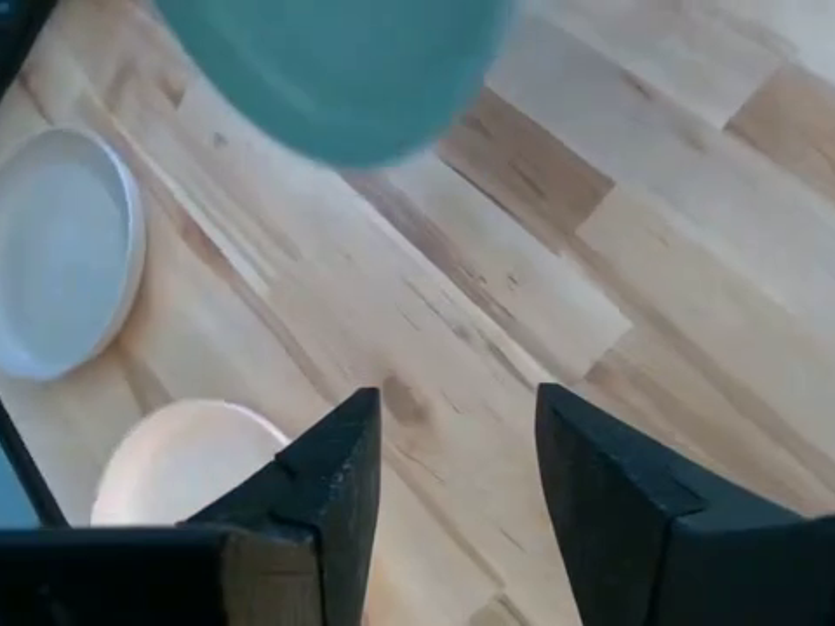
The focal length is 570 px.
**The gripper needs to line up with the pale plate seen at (58,232); what side-to-side move does that take?**
28.2 cm left

**How far does the hand need to go straight ahead to be even with the pale plate seen at (58,232)?**
Approx. 33.4 cm

